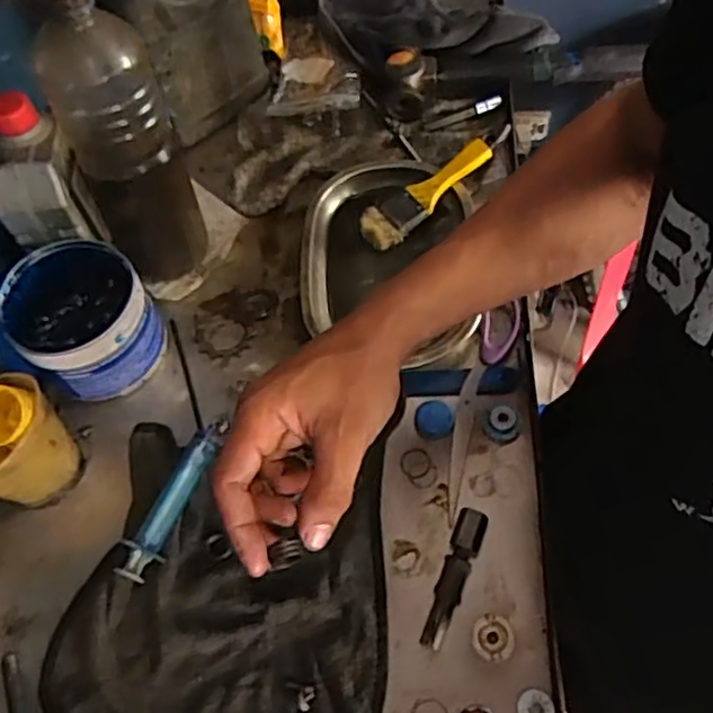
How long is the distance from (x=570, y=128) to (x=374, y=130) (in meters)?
0.32

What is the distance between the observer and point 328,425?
1.262 ft

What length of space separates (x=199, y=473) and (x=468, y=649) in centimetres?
23.1

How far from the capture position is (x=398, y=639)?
50.3cm

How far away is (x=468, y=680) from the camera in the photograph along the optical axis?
0.49 metres

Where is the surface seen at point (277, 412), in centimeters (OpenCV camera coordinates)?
(-4.1, 2.9, 38.4)

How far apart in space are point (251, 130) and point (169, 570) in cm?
43.6

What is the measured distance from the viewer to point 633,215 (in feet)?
1.43

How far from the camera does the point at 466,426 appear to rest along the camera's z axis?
1.844 ft

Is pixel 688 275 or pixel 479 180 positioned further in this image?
pixel 479 180

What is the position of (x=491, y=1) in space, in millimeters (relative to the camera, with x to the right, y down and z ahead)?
(157, -413, 792)

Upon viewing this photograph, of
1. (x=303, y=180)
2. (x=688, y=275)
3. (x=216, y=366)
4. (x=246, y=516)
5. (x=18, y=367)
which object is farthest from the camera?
(x=303, y=180)

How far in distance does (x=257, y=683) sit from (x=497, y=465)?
0.23 m

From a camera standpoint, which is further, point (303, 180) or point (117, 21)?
point (303, 180)

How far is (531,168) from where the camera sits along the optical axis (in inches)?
16.96

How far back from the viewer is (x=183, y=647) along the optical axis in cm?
51.2

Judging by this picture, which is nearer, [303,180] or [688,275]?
[688,275]

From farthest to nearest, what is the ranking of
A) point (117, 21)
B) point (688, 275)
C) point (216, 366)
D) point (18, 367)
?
point (216, 366), point (18, 367), point (117, 21), point (688, 275)

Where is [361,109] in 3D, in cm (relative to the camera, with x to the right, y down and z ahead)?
(0.5, -25.4, 71.6)

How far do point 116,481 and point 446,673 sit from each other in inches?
11.64

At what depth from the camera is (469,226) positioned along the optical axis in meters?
0.43

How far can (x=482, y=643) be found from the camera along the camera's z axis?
1.530 ft

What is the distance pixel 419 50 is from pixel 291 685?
0.58m
